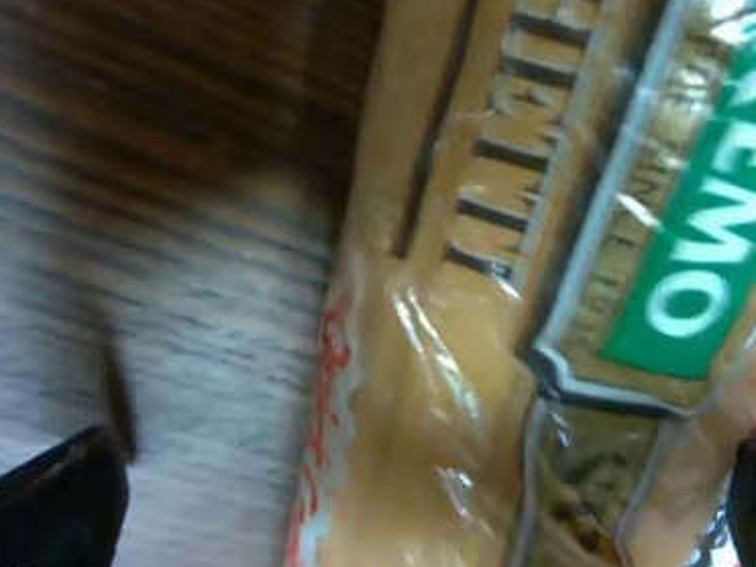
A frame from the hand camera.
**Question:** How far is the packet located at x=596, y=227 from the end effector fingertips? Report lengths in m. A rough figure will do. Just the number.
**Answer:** 0.05

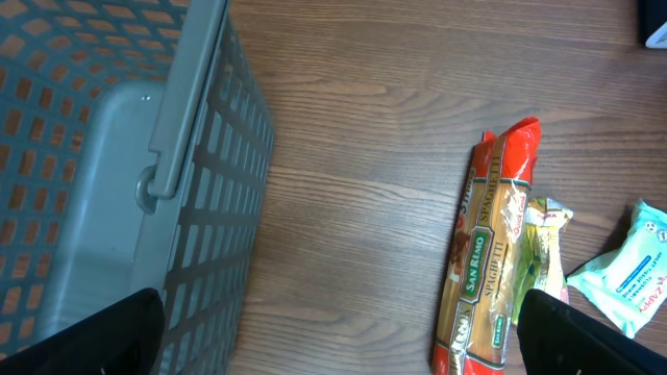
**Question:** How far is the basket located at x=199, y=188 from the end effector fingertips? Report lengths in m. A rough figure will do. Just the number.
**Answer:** 0.14

